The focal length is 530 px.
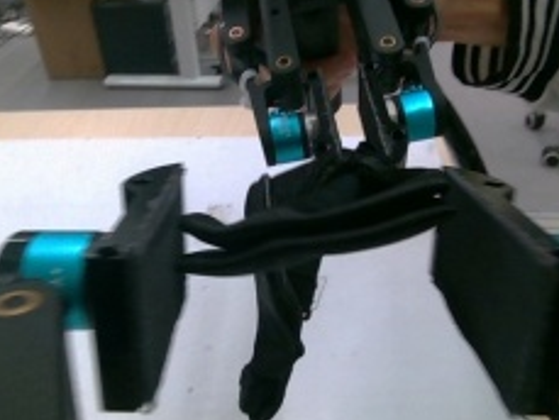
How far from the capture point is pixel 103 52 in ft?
6.95

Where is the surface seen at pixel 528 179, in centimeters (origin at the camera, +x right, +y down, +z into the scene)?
(76.5, -9.5, 165.5)

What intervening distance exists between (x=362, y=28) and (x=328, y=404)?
229mm

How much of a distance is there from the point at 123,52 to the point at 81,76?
0.839ft

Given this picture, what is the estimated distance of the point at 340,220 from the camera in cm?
11.7

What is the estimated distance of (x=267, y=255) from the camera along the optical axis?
0.12m

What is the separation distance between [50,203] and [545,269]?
0.49 metres

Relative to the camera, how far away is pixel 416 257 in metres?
0.42

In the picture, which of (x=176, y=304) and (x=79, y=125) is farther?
(x=79, y=125)

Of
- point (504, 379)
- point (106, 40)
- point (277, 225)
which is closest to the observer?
point (504, 379)

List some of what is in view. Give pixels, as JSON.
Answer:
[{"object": "cloth band", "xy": [316, 220]}]

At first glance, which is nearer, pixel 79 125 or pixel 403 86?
pixel 403 86

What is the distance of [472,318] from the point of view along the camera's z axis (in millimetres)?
91

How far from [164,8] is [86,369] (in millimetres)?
1881

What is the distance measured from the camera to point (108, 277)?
3.01 inches

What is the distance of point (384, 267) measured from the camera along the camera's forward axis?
411 mm

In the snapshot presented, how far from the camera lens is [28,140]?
1.912ft

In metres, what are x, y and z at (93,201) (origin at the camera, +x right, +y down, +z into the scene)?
(-0.173, -0.008, 0.489)
